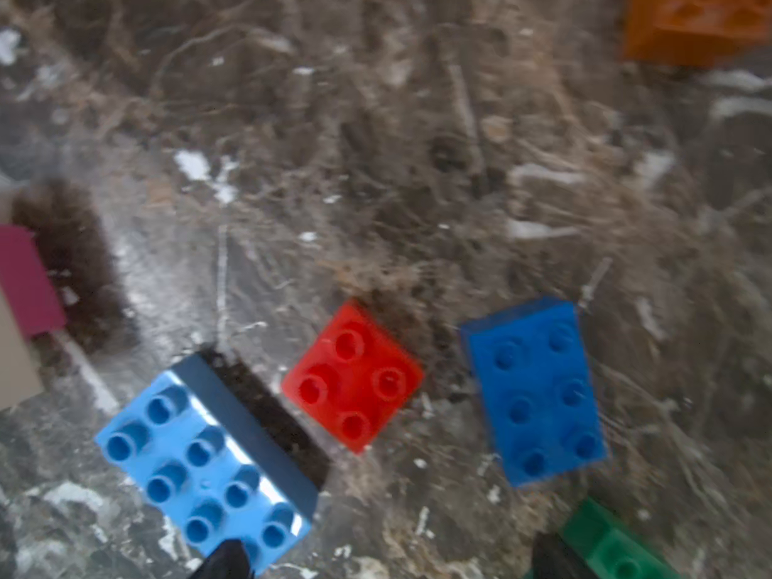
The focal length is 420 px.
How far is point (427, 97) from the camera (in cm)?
13.3
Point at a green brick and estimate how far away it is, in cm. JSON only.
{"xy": [632, 571], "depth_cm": 13.6}
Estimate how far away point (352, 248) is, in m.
0.140
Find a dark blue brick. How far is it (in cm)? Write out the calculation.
Position in the image: (524, 348)
Endpoints: (483, 406), (590, 374)
Apparent span = √((590 − 483)² + (406 − 374)²) = 112 px
Physical span ≈ 3.3 cm
Distance = focal length × physical span ÷ apparent span = 420 × 3.3 ÷ 112 = 12.4 cm
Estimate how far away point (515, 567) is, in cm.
15.9
